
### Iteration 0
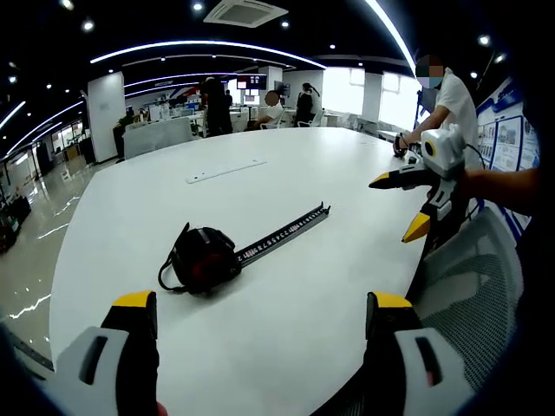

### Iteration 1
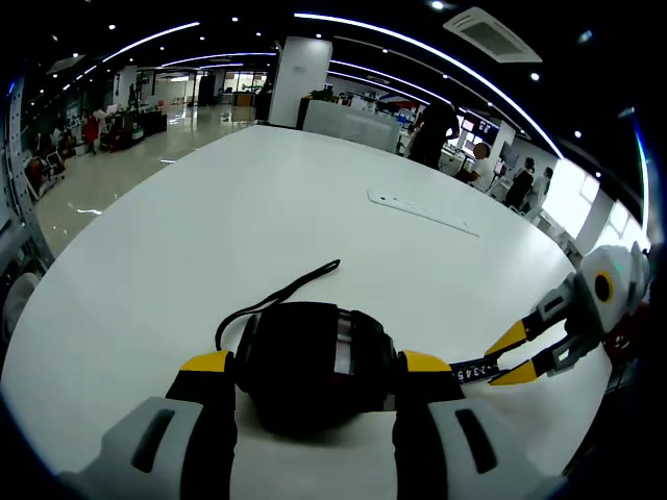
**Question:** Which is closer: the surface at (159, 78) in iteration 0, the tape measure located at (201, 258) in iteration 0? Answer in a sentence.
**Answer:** Between the surface at (159, 78) in iteration 0 and the tape measure located at (201, 258) in iteration 0, the lens is nearest to the tape measure located at (201, 258) in iteration 0.

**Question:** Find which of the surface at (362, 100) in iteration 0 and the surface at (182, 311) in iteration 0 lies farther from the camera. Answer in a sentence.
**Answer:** Between the surface at (182, 311) in iteration 0 and the surface at (362, 100) in iteration 0, the one that lies farther from the camera is the surface at (362, 100) in iteration 0.

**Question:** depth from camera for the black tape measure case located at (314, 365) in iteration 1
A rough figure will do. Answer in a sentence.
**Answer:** The camera sees the black tape measure case located at (314, 365) in iteration 1 at a depth of 0.09m.

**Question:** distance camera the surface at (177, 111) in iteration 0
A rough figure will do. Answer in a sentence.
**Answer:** Seen from the camera, the surface at (177, 111) in iteration 0 lies at a depth of 3.91m.

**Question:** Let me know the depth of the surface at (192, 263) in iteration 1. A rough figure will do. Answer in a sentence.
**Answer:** Along the camera's viewing axis, the surface at (192, 263) in iteration 1 is 0.21m out.

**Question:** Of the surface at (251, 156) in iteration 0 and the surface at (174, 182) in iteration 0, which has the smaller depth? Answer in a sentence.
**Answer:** Of the two, the surface at (251, 156) in iteration 0 and the surface at (174, 182) in iteration 0, the one nearest the camera is the surface at (174, 182) in iteration 0.

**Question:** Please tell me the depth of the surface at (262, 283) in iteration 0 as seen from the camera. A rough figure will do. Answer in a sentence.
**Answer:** The camera is separated from the surface at (262, 283) in iteration 0 by 0.26m.

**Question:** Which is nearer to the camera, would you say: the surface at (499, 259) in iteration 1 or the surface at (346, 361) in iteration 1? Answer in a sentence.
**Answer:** Of the two, the surface at (499, 259) in iteration 1 and the surface at (346, 361) in iteration 1, the one nearest the camera is the surface at (346, 361) in iteration 1.

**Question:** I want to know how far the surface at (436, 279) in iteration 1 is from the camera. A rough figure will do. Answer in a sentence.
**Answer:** The surface at (436, 279) in iteration 1 is at a depth of 0.28m.

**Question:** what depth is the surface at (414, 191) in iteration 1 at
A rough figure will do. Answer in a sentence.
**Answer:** The range from the camera to the surface at (414, 191) in iteration 1 is 0.55m.

